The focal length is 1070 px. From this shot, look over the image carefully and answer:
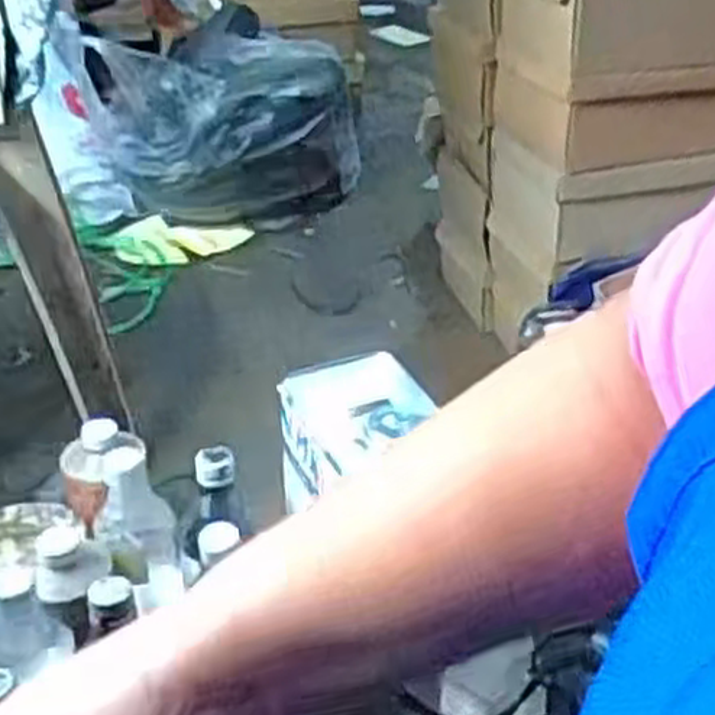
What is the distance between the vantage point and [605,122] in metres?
1.10

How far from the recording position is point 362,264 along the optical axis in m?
1.60

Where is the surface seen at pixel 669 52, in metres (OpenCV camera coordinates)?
(0.327, -0.321, 1.085)

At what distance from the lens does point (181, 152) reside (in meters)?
1.60

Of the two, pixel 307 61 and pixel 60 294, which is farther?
pixel 307 61

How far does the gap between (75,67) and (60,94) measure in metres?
0.06

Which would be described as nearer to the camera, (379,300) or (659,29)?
(659,29)

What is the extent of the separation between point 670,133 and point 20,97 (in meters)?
0.65

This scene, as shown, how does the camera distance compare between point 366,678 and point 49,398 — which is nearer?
point 366,678

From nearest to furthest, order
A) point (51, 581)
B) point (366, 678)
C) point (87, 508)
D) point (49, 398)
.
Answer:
point (366, 678) → point (51, 581) → point (87, 508) → point (49, 398)

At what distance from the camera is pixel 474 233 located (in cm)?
134.5

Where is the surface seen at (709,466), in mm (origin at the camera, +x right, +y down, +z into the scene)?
(74, 23, 219)

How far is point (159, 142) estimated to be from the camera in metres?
1.59

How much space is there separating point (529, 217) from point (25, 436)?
0.64 m

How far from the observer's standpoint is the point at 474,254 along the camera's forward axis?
4.484ft

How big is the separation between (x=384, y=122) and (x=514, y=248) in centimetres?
77.5

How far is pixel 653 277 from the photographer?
35.4cm

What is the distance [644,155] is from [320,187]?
2.280ft

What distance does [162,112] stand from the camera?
5.202 feet

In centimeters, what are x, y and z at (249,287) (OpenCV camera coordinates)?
(-15.0, -10.1, 156.0)

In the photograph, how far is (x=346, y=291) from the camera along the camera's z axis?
5.061 ft

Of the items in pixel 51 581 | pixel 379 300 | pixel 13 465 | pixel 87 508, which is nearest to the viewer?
pixel 51 581

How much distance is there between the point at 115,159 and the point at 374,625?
1.35 metres
